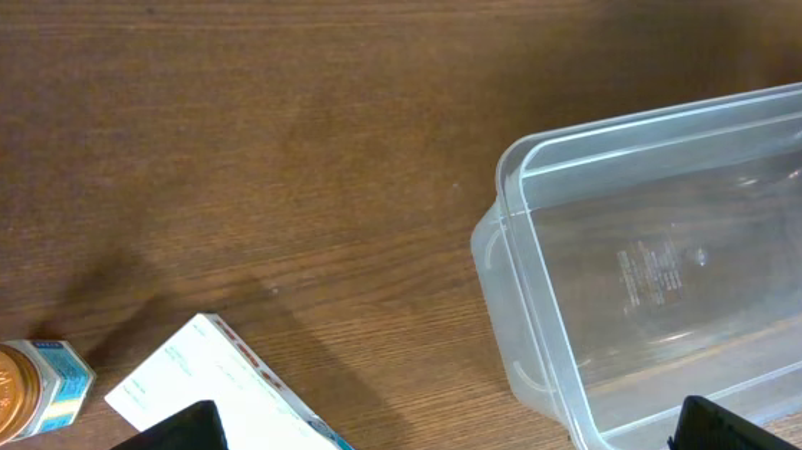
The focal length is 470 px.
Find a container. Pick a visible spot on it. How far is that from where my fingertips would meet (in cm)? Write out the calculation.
Where the fingertips would meet: pixel (450, 425), depth ≈ 9.5 cm
Container: pixel (42, 374), depth ≈ 18.3 cm
Forward = object depth − fingertip depth = 18.3 − 9.5 = 8.8 cm
Right of the fingertips ≈ -16.3 cm
Down from the fingertips ≈ 1.2 cm
Total distance = √(forward² + right² + down²) = √(8.8² + (-16.3)² + 1.2²) = 18.6 cm
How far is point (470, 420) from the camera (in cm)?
25.5
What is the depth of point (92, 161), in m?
0.238
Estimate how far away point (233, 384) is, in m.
0.205
